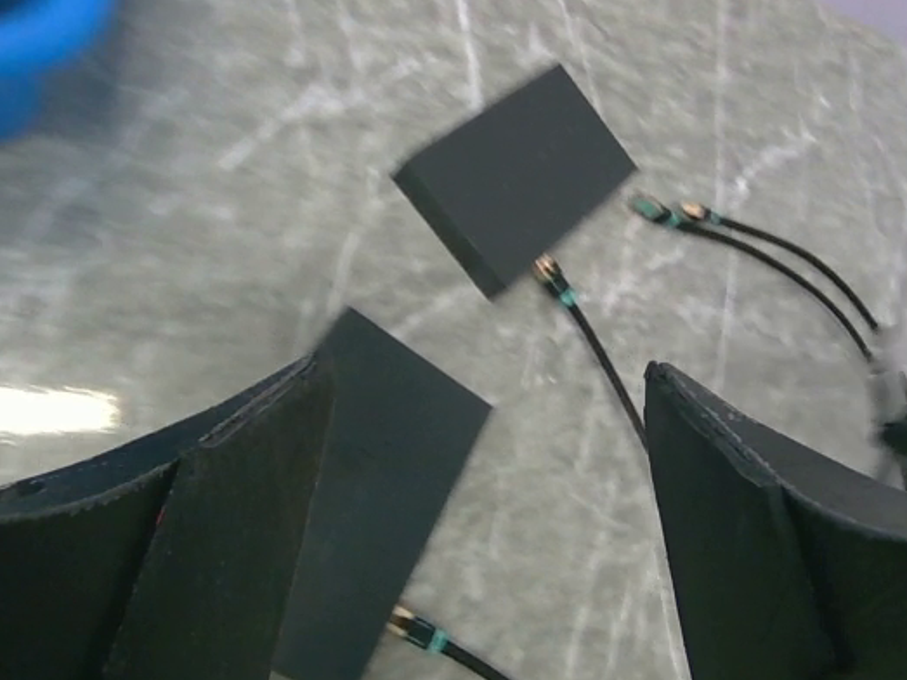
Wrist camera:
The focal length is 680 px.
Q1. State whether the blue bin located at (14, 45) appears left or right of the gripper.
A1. left

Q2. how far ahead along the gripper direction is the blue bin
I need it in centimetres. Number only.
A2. 11.3

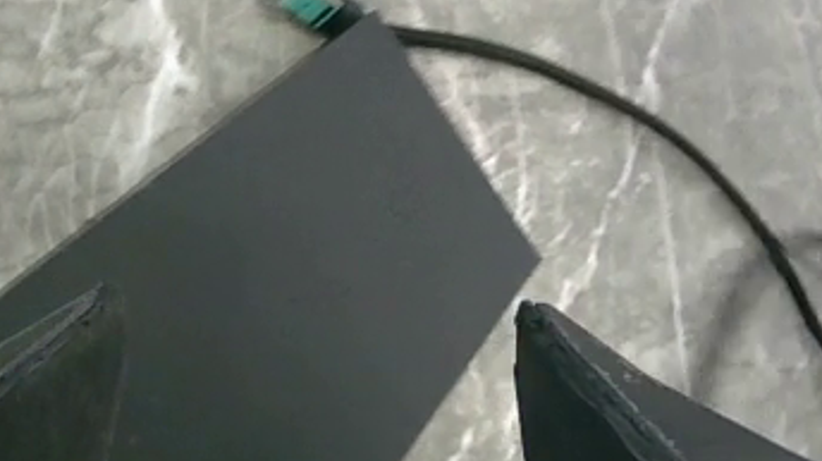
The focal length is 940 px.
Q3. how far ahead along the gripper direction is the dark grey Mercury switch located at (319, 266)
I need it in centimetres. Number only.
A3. 6.4

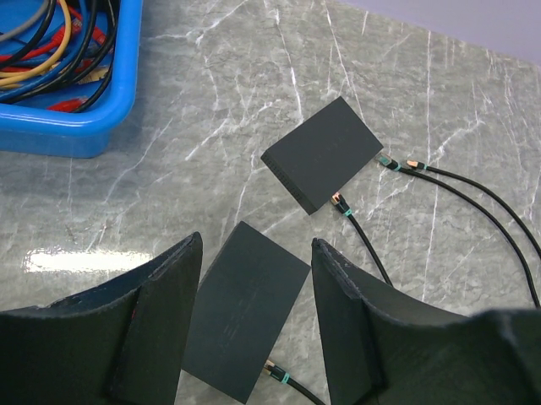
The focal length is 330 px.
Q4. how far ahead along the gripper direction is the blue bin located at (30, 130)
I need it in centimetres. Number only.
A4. 11.0

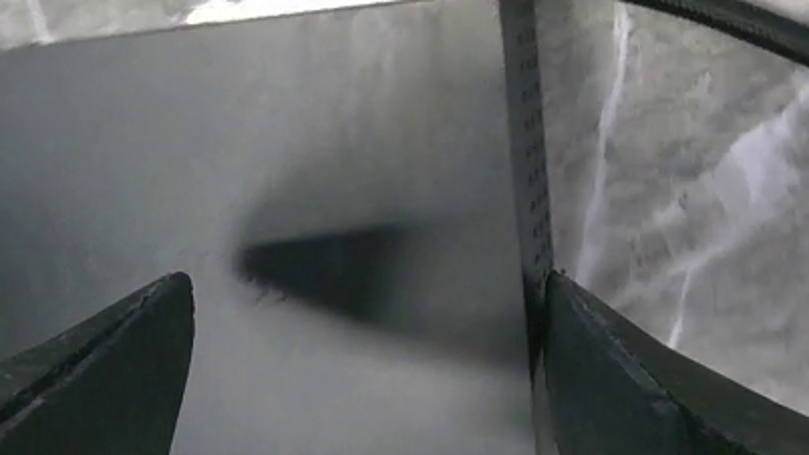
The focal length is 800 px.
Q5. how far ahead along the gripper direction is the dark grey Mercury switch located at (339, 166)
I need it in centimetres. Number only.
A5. 1.3

